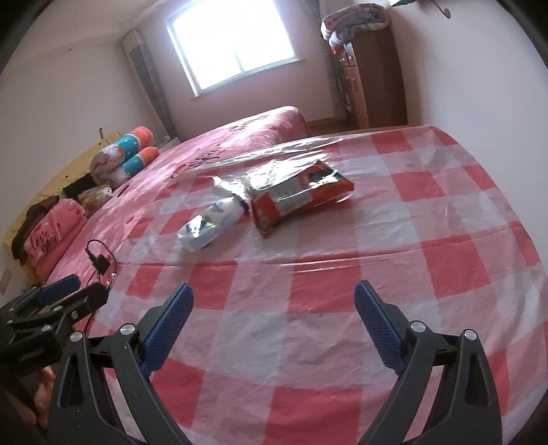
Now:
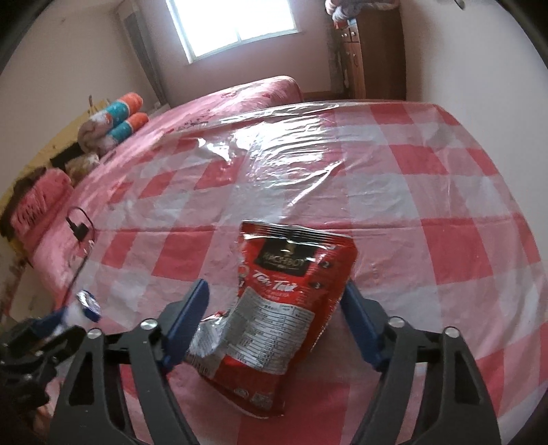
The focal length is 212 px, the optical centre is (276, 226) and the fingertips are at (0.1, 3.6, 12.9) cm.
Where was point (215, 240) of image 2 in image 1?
[239, 273]
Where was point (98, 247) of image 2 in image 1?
[122, 279]
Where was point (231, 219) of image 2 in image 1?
[251, 254]
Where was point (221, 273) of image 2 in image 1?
[246, 301]
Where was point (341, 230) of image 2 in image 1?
[350, 259]
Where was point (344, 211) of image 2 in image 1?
[352, 241]
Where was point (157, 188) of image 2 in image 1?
[178, 224]
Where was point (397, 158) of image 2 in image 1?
[398, 186]
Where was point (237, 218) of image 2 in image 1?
[257, 253]
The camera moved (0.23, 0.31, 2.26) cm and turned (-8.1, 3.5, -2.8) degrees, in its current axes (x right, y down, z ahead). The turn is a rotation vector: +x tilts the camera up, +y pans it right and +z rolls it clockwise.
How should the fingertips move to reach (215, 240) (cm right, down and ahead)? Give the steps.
In image 1: (239, 273)
Lens distortion: small
Without the rotation = (239, 273) rotated by (8.1, -3.5, 2.8) degrees = (225, 241)
Disparity in x = 225 - 215 = 10 px
Pixels from centre = 225 - 276 = -51 px
Depth = (focal length * move right - pixels from centre * move ahead) / disparity = (212 * 0.23 - (-51) * 2.26) / 10 = (48.76 - (-115.26)) / 10 = 164.02 / 10 = 16.4 cm
Right of the camera = (x - centre x) * depth / focal length = (215 - 276) * 16.4 / 212 = -4.7 cm
Down from the camera = (y - centre y) * depth / focal length = (240 - 226) * 16.4 / 212 = 1.1 cm
Offset = (right, down, depth) - fingertips = (-4.7, 1.1, 16.4) - (0.1, 3.6, 12.9) = (-4.8, -2.5, 3.5) cm
Would closing now pinch that exact spot? no
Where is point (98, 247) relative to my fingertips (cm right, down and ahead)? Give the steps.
In image 1: (122, 279)
Lens distortion: too large to triangulate
Estimated depth: about 21.8 cm
Right of the camera: about -25.0 cm
Down from the camera: about 2.9 cm
Offset = (right, down, depth) - fingertips = (-25.0, 2.9, 21.8) - (0.1, 3.6, 12.9) = (-25.1, -0.7, 8.9) cm
Would closing now pinch that exact spot? no
